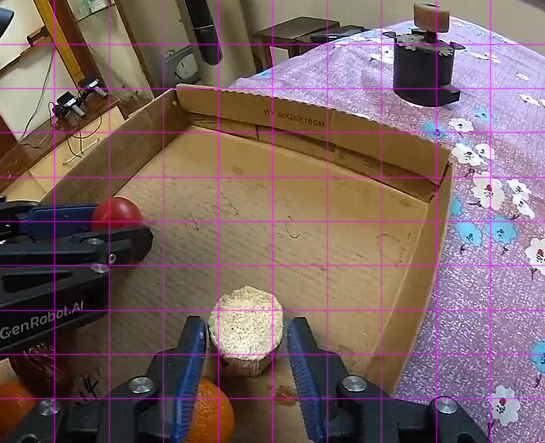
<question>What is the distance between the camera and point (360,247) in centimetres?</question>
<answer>Its depth is about 16.0 cm.</answer>
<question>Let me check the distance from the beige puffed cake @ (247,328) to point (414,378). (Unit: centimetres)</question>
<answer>About 7.9 cm.</answer>
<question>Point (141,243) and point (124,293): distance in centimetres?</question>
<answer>Roughly 2.9 cm.</answer>
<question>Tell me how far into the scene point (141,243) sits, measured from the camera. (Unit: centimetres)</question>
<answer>15.7 cm, roughly.</answer>
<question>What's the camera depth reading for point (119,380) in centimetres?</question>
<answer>The depth is 12.2 cm.</answer>
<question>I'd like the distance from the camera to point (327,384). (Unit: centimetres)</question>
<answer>Around 7.8 cm.</answer>
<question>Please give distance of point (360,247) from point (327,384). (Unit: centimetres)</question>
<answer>approx 9.4 cm</answer>
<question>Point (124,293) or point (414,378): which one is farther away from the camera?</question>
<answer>Point (124,293) is the farther one.</answer>
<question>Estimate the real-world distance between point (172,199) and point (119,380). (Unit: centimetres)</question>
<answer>I'd say 11.4 cm.</answer>
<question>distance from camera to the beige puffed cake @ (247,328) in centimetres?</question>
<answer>Maybe 11.6 cm.</answer>
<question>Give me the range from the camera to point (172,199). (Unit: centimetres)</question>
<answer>Somewhere near 19.3 cm.</answer>
